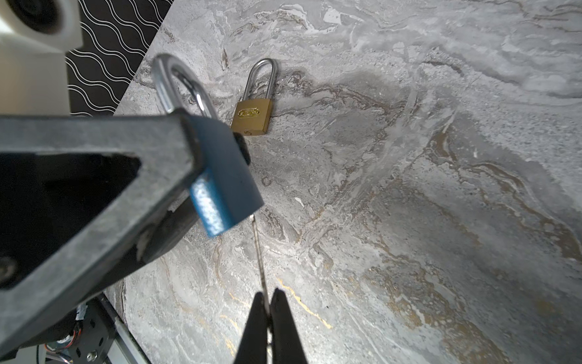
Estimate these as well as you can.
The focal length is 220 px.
* **range to the can:** not in the image
* **the spot at column 19, row 9 camera distance:** 78 mm
* **lens-to-spot at column 470, row 17 distance:** 240 mm
